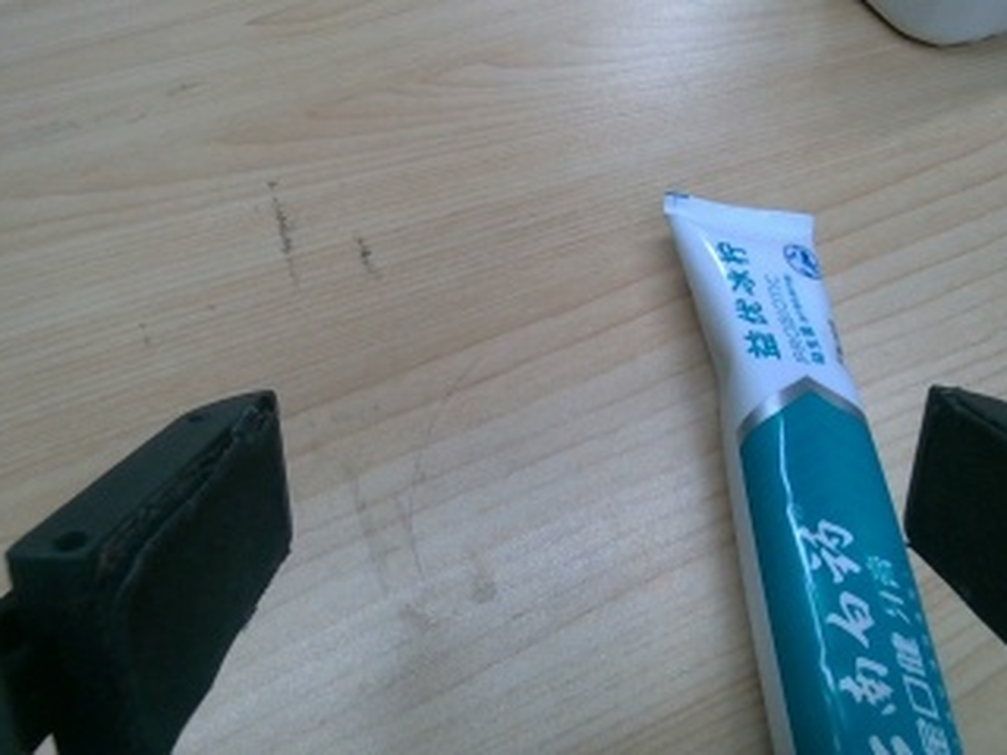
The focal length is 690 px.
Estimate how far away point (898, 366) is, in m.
0.182
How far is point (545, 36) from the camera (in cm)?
24.4
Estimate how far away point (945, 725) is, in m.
0.122
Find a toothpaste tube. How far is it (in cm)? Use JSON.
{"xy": [848, 662], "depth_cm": 12.5}
